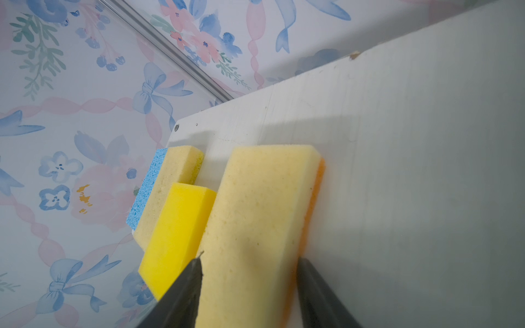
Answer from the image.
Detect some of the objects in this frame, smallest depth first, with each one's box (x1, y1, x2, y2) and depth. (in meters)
- yellow sponge: [196, 145, 325, 328], 0.105 m
- yellow sponge: [138, 183, 216, 300], 0.153 m
- yellow sponge: [133, 146, 204, 251], 0.207 m
- blue sponge: [126, 148, 168, 230], 0.272 m

